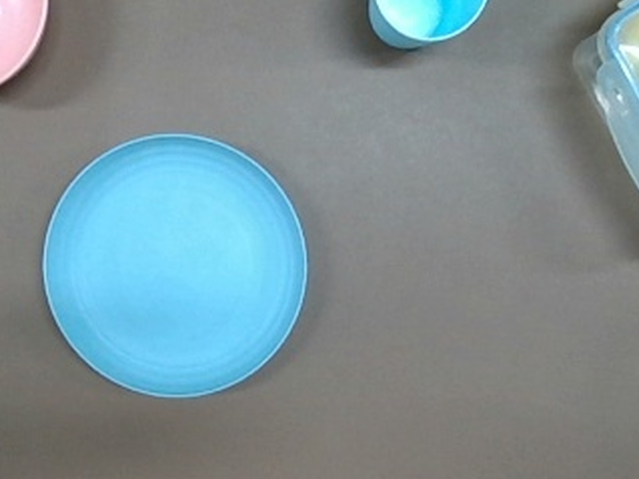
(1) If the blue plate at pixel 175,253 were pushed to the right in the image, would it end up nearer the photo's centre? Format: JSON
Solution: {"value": "yes"}
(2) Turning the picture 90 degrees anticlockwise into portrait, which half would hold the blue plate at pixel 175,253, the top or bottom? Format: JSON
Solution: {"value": "bottom"}
